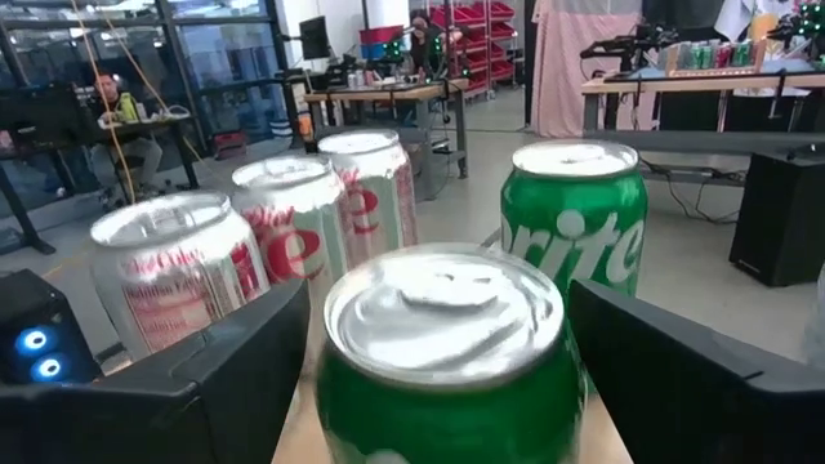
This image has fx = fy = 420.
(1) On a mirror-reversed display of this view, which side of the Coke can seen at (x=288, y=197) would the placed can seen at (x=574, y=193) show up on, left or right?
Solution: left
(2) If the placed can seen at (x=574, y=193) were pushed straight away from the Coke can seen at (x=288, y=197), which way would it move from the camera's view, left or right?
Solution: right
